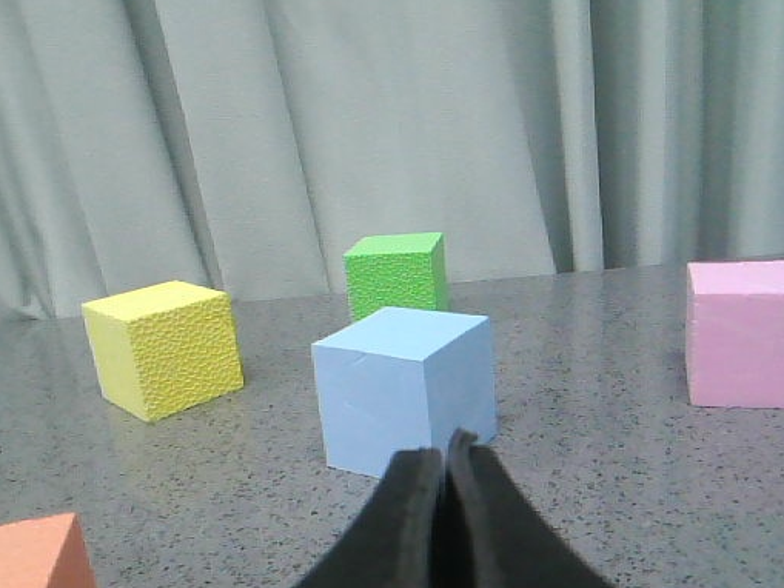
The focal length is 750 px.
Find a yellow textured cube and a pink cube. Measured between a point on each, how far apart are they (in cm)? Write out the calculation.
Yellow textured cube: at (165, 348), depth ≈ 41.7 cm
Pink cube: at (760, 316), depth ≈ 35.9 cm
Difference across the image ≈ 30.3 cm
Depth difference = 41.7 - 35.9 = 5.8 cm
Total distance = √(difference across the image² + depth difference²) = √(30.3² + 5.8²) = 30.9 cm
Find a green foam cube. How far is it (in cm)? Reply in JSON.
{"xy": [390, 270], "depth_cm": 50.7}
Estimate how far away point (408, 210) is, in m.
0.641
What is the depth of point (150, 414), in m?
0.418
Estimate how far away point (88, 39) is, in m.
0.570
